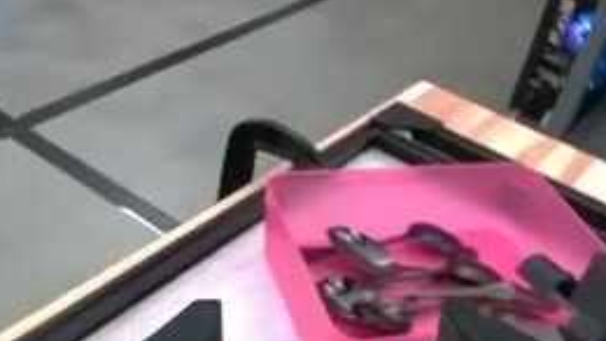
Operator: At what distance from the camera does point column 367, row 24 appear? Roughly is fine. Answer in a sentence.
Robot: The distance from the camera to point column 367, row 24 is 316 centimetres.
Operator: Where along the depth axis is point column 120, row 134, counting from the camera? Roughly is fine. Answer in a sentence.
Robot: The distance between the lens and point column 120, row 134 is 220 centimetres.
Operator: Work out how far point column 231, row 169 is from the camera's viewpoint. Roughly is fine. Answer in a sentence.
Robot: Point column 231, row 169 has a depth from the camera of 74 centimetres.
Operator: what's the gap in depth from point column 555, row 209 to point column 57, row 12
Roughly is fine. Answer in a sentence.
Robot: Measured from the camera, point column 57, row 12 sits behind point column 555, row 209 by 213 centimetres.
